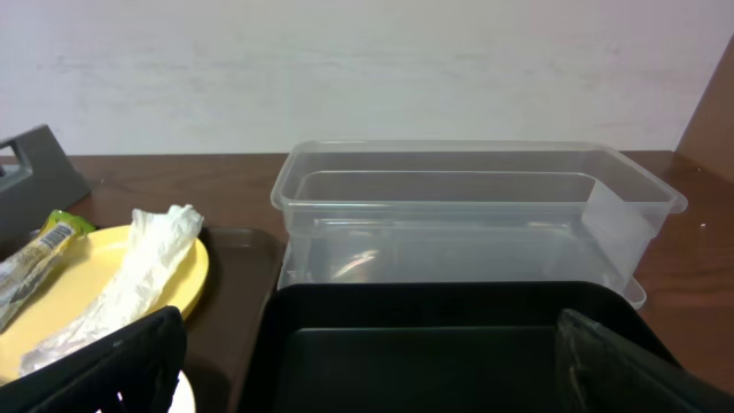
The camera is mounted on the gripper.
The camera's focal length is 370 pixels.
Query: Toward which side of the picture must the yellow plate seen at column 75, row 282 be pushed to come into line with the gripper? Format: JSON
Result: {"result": "right"}
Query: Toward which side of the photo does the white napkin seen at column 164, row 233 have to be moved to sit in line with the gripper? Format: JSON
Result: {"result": "right"}
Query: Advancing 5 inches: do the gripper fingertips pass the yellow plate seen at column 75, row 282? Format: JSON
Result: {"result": false}
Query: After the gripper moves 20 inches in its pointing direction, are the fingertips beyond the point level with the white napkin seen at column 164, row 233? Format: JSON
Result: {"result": true}
